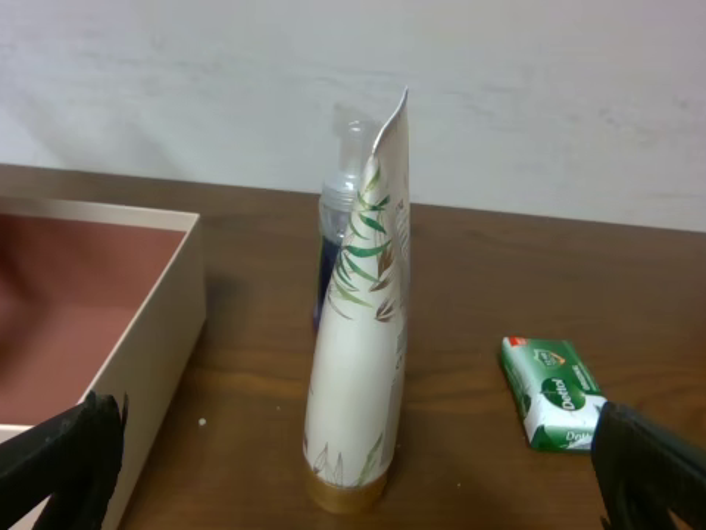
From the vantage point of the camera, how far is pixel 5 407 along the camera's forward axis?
291 millimetres

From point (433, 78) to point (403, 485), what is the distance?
1.424 ft

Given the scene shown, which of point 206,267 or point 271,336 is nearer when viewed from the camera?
point 271,336

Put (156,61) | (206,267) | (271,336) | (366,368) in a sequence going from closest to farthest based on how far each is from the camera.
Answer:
(366,368)
(271,336)
(206,267)
(156,61)

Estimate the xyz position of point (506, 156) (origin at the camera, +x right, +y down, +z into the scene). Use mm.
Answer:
(190, -134, 589)

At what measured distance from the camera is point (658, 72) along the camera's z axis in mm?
536

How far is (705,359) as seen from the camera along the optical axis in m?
0.406

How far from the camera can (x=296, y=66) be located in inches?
21.04

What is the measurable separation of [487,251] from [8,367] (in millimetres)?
449

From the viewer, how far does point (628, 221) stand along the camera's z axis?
0.636 m

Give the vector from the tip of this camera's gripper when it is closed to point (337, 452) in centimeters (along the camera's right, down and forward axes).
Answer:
(-0.8, 5.6, 13.5)

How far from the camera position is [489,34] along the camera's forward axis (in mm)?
516

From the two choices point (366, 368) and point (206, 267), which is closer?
point (366, 368)

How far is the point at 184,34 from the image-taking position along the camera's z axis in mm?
517

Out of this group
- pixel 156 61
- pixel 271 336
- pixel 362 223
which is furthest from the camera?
pixel 156 61

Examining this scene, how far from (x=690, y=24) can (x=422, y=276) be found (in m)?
0.405

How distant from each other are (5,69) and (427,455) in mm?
604

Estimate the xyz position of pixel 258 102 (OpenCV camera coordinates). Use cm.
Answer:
(-11.1, -19.0, 55.6)

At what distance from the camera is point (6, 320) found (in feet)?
1.168

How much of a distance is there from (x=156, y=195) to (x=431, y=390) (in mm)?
408

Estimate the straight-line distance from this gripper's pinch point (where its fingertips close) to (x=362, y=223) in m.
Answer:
0.105

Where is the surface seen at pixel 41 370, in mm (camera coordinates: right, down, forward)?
(-209, 71, 319)

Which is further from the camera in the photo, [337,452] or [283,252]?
[283,252]

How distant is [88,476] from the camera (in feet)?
0.279

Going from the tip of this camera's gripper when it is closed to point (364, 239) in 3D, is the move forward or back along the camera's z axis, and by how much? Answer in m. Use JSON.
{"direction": "forward", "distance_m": 0.094}

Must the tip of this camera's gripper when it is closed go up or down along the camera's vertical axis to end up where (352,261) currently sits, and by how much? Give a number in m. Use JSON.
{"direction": "up", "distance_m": 0.036}

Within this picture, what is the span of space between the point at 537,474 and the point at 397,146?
0.745ft
